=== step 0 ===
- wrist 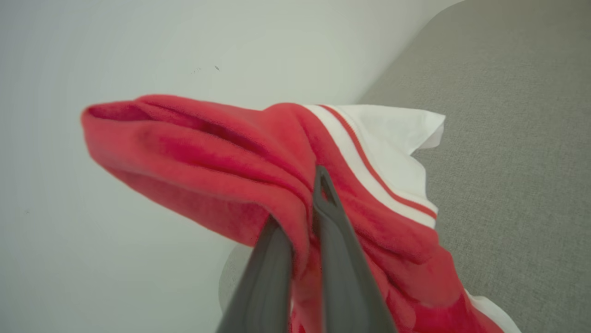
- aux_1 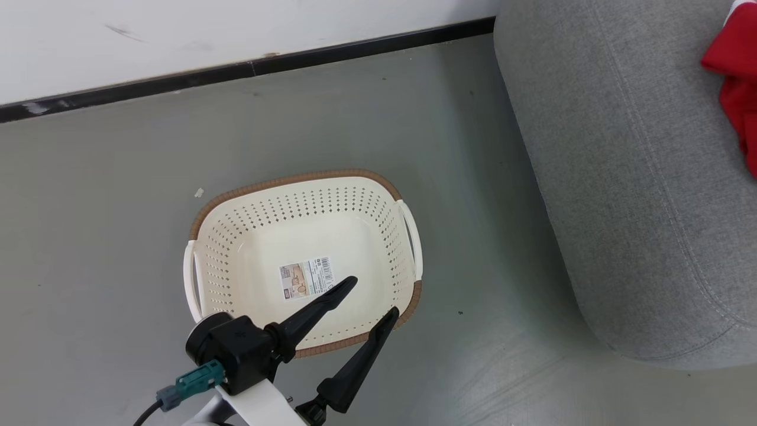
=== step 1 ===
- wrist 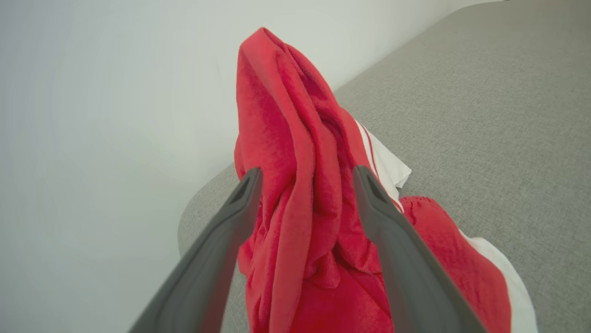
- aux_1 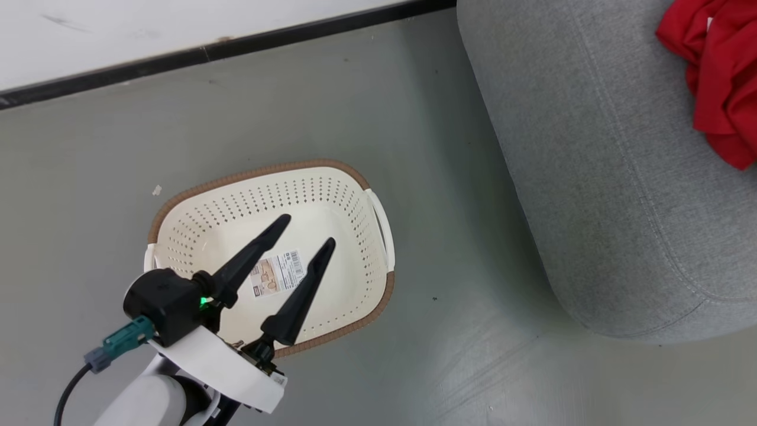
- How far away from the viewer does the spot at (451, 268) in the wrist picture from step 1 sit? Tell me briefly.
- Close to 139 mm.
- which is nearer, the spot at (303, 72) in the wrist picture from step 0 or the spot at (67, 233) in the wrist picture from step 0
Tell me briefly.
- Closer: the spot at (67, 233) in the wrist picture from step 0
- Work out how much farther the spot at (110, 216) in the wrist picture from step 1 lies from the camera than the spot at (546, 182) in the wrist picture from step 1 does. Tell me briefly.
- It's 197 mm farther away.
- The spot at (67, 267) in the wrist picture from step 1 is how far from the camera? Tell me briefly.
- Roughly 387 mm from the viewpoint.
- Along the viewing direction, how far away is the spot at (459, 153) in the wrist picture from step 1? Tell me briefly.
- Roughly 250 mm from the viewpoint.
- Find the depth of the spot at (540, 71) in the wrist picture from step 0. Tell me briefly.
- It's about 275 mm away.
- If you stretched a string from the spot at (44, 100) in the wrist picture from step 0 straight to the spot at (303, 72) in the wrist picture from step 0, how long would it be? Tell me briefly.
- About 424 mm, straight-line.
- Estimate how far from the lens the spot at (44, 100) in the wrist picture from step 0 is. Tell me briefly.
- 276 mm.
